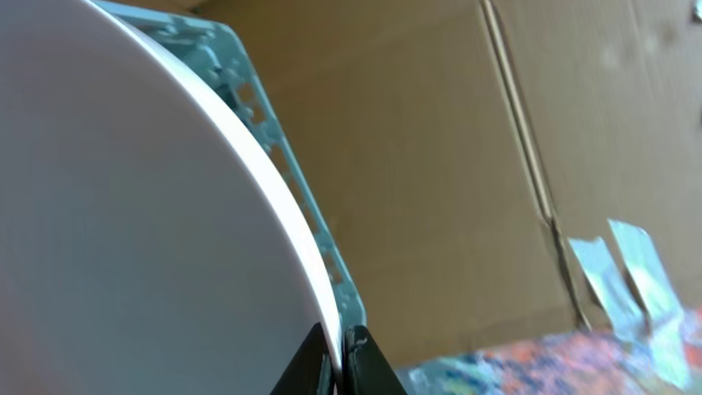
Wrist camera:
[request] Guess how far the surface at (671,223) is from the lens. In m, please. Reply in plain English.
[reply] That's 0.629 m.
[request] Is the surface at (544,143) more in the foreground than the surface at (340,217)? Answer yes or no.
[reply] yes
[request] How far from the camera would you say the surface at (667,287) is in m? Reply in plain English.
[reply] About 0.651 m.
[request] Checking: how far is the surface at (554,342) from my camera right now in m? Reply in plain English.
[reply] I'd say 0.712 m.
